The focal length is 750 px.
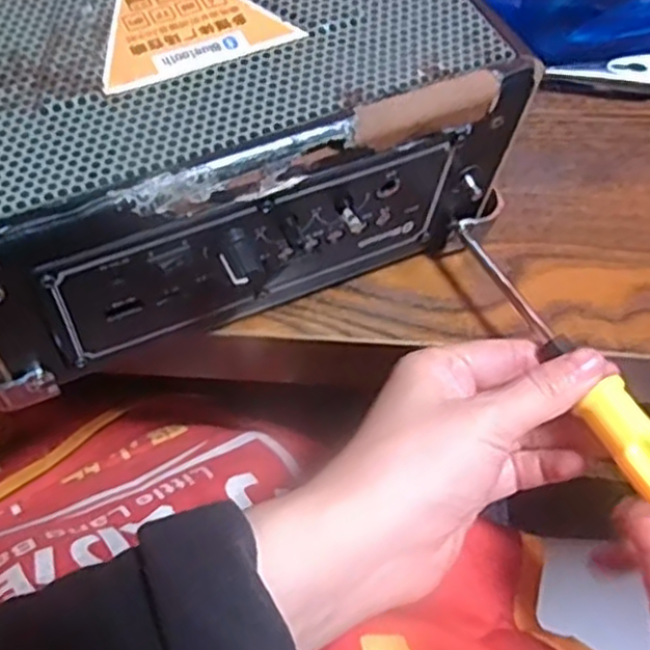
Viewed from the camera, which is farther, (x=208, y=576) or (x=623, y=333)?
(x=623, y=333)

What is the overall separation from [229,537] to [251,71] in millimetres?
147

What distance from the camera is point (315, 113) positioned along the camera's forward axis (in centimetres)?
23.6

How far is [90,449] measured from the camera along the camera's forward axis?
0.395 metres

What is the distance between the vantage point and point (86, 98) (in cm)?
23.3

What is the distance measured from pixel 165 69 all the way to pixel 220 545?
151 mm

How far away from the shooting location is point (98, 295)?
0.793ft

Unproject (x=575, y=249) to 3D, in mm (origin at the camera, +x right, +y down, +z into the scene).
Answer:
(110, -33, 343)

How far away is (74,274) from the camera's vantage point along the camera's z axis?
0.739 ft

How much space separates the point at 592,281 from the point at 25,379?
23.6 cm

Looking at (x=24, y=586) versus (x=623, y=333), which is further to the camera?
(x=623, y=333)

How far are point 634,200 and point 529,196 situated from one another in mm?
50

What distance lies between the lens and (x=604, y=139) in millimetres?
380

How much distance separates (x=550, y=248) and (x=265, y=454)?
16.2 centimetres

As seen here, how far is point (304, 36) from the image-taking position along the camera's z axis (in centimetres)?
25.4

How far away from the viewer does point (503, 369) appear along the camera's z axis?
11.43 inches

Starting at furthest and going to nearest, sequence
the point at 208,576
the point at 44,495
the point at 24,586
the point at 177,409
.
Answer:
the point at 177,409, the point at 44,495, the point at 24,586, the point at 208,576

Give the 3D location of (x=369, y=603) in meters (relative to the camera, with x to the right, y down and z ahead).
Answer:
(0.013, 0.087, 0.237)

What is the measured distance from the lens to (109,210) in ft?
0.699

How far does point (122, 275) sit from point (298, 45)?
9.7 cm

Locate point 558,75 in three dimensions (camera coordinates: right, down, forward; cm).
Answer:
(11.5, -12.4, 38.6)

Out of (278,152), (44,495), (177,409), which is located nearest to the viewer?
(278,152)

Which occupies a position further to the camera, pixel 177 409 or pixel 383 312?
pixel 177 409
